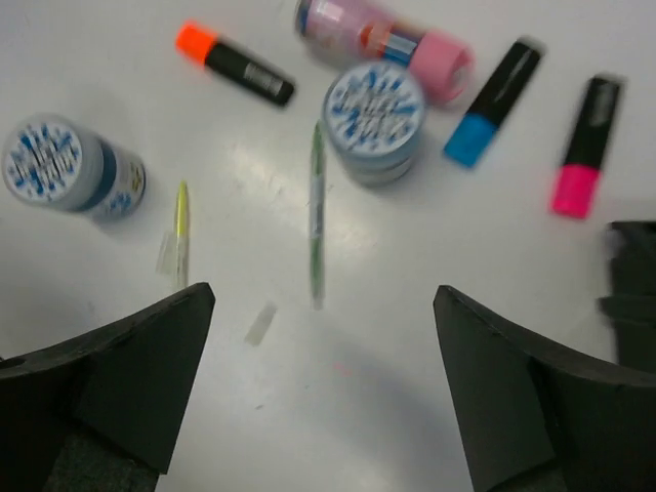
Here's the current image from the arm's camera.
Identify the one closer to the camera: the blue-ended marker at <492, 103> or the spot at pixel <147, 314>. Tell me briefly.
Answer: Should be the spot at pixel <147, 314>.
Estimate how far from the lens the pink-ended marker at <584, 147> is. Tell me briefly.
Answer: Looks like 283 mm.
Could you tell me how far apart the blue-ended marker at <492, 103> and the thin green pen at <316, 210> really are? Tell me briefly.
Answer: That's roughly 153 mm.
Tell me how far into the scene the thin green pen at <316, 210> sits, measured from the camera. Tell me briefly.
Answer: 315 mm, roughly.
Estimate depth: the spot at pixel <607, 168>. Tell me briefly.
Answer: 293 mm or so.
